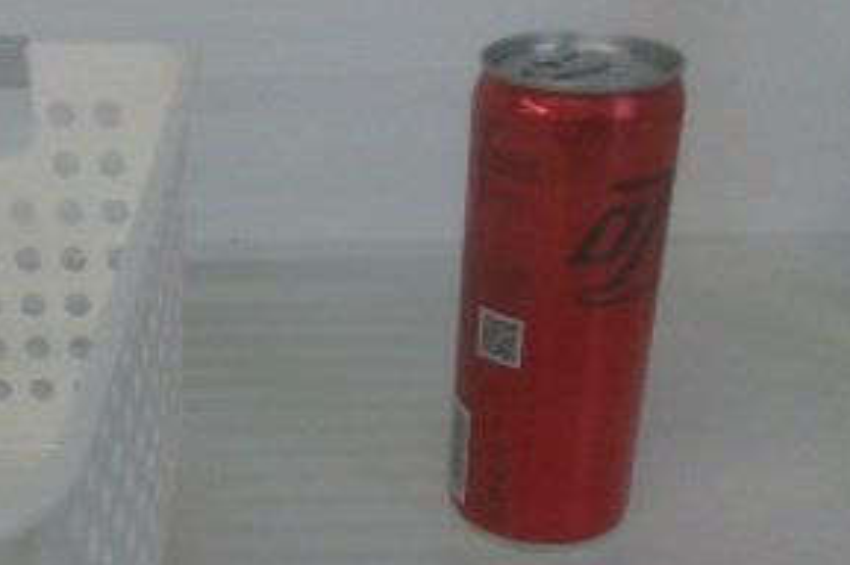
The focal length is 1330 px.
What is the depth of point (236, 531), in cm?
44.9
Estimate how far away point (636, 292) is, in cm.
36.7
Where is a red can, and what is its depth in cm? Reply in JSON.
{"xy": [577, 92], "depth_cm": 33.0}
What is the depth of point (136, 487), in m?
0.31
